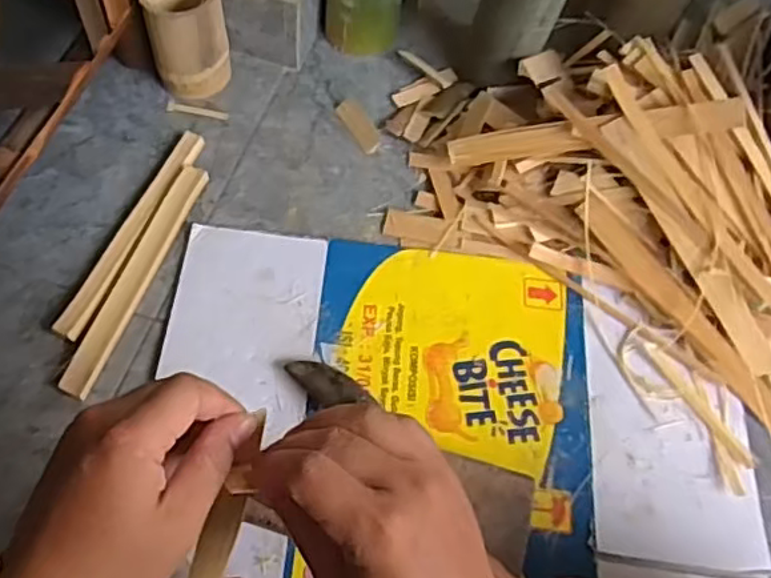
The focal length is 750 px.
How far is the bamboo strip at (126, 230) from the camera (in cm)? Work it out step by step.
Endpoints: (197, 135), (59, 337)
Real span ≈ 25.6 cm
Apparent span = sqrt((197 - 59)^2 + (337 - 135)^2) = 245 px
Distance = focal length * real span / apparent span = 750 * 25.6 / 245 = 78.4 cm
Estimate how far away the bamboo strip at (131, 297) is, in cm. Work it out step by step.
Endpoints: (196, 167), (68, 396)
Real span ≈ 26.4 cm
Apparent span = sqrt((196 - 68)^2 + (396 - 167)^2) = 262 px
Distance = focal length * real span / apparent span = 750 * 26.4 / 262 = 75.6 cm
